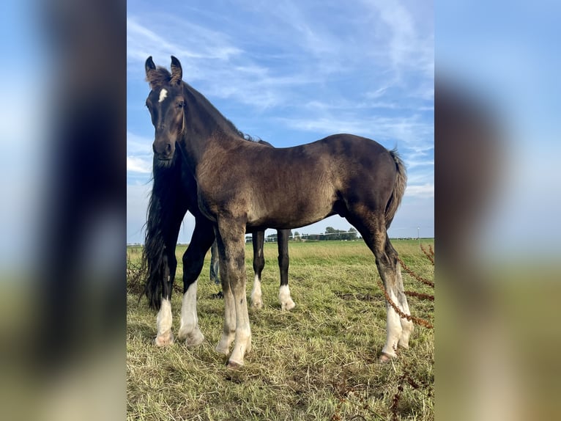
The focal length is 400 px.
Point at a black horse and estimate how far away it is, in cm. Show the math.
Pixel: (285, 191)
Edge pixels: (147, 105), (409, 309)
Apparent size = √((409 − 147)² + (309 − 105)²) = 332 px
True size ≈ 165.0 cm
Distance = focal length × true size / apparent size = 400 × 165.0 / 332 = 198.8 cm
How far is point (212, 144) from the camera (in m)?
2.05
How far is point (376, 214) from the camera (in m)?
1.99
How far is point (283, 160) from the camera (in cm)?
196.5
